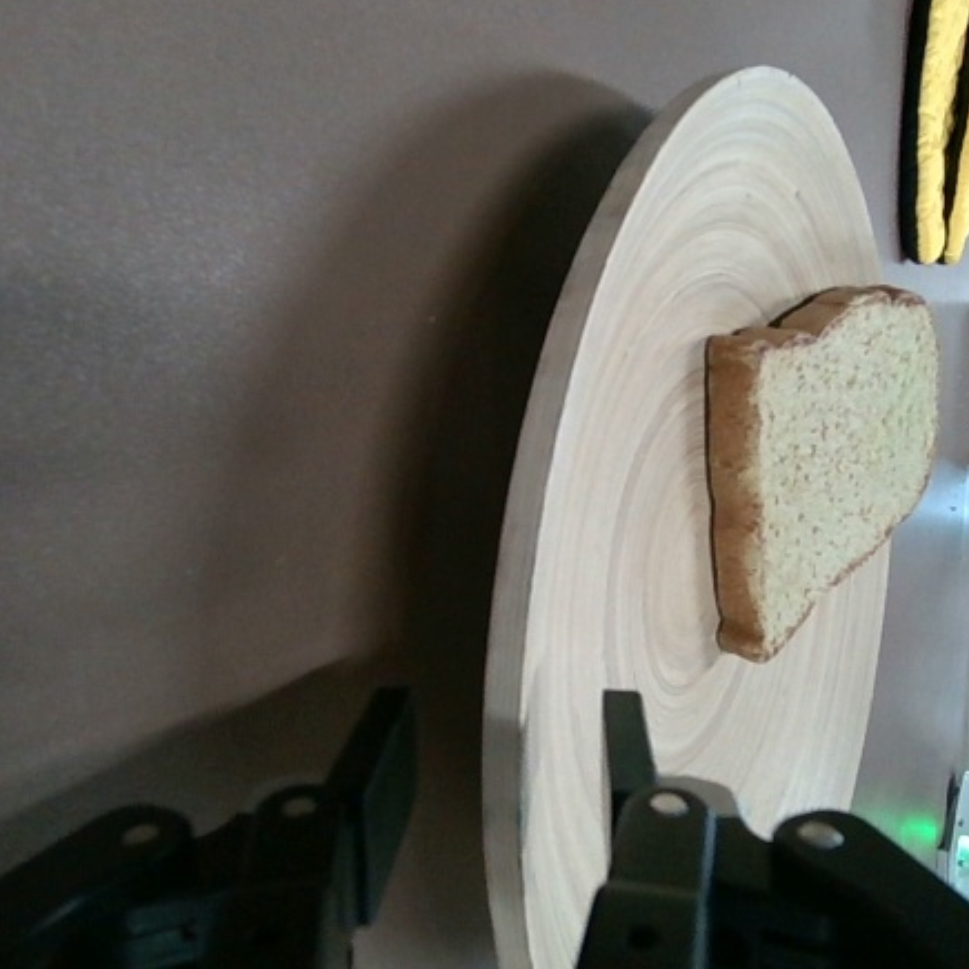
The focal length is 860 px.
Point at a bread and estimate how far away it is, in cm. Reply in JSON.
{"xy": [823, 401], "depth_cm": 30.8}
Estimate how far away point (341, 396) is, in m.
0.169
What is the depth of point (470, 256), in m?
0.201
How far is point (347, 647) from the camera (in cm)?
17.6
